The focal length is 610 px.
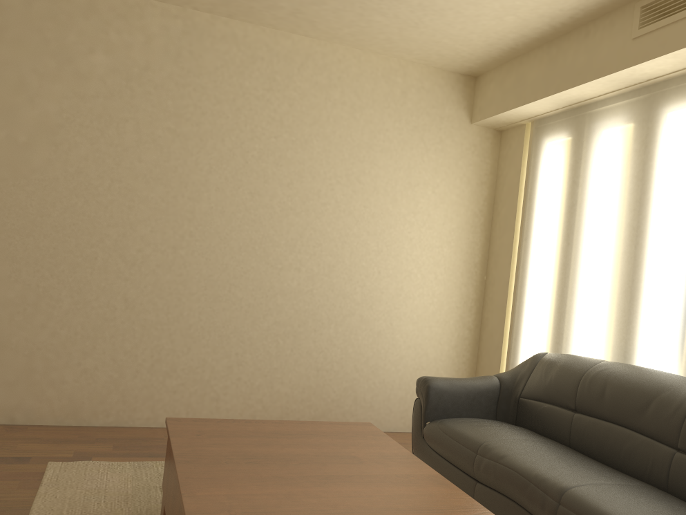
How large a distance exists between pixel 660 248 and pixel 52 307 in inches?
152

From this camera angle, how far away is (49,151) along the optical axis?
411 centimetres

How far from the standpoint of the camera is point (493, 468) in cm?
303

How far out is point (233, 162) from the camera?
4.52 m

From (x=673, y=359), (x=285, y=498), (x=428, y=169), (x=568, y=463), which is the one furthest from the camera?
(x=428, y=169)

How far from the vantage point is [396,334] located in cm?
497

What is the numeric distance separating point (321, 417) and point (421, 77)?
284 centimetres

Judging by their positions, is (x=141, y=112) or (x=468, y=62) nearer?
(x=141, y=112)

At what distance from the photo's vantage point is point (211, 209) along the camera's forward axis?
4.47 meters

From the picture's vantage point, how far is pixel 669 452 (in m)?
2.80

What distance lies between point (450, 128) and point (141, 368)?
10.0 feet

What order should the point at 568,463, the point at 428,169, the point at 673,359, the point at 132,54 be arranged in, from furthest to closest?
the point at 428,169 > the point at 132,54 > the point at 673,359 > the point at 568,463

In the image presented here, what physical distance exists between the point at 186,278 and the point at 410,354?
1889 mm

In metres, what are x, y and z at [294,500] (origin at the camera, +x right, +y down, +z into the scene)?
(-0.16, 0.81, 2.05)

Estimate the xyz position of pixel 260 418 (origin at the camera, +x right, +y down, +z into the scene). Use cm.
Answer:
(-62, 121, 462)

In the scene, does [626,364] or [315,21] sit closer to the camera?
[626,364]

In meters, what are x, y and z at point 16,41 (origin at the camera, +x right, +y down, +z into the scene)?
(-2.15, -1.43, 4.04)

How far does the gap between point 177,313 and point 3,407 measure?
1260 mm

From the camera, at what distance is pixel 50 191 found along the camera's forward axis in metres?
4.12

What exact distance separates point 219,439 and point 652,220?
2722 mm

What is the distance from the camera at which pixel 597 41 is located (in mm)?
3790

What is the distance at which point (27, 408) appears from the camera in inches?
162

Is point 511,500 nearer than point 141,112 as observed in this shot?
Yes
